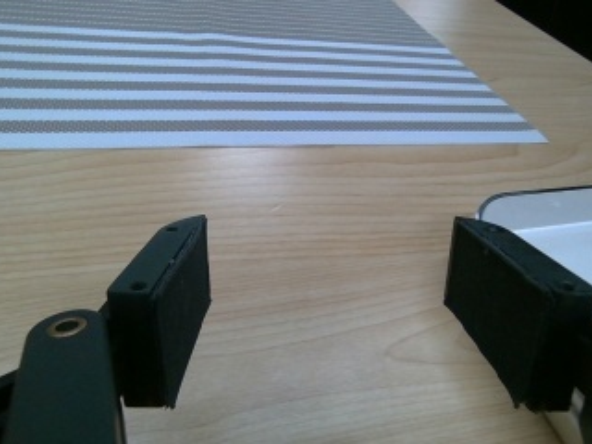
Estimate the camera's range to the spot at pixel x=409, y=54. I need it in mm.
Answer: 355 mm, roughly.
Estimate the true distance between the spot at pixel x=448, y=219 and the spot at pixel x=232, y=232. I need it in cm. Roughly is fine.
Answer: About 11 cm.
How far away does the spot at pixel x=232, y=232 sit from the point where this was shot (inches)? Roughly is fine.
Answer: The spot at pixel x=232, y=232 sits about 7 in away.
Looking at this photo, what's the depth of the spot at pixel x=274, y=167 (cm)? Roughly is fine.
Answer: 22 cm from the camera.
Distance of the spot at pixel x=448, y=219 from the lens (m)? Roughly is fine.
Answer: Close to 0.21 m.
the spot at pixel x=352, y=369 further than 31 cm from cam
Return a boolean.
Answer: false
